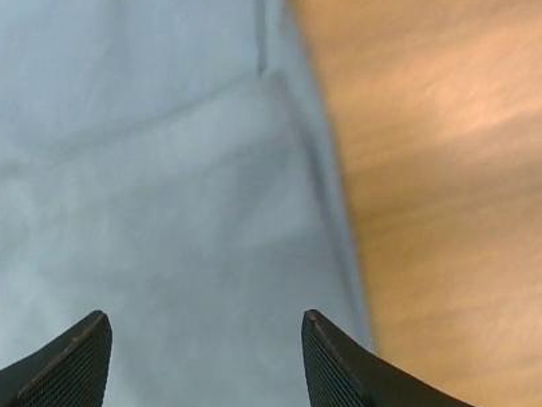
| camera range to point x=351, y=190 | 0.217 m |
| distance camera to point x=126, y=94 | 0.233 m |
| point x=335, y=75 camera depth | 0.214 m |
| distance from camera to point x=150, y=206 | 0.237 m |
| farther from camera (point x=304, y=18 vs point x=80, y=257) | point x=80, y=257 |
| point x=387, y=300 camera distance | 0.218 m |
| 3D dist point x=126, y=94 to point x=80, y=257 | 0.081 m |
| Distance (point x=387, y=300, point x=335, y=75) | 0.093 m |
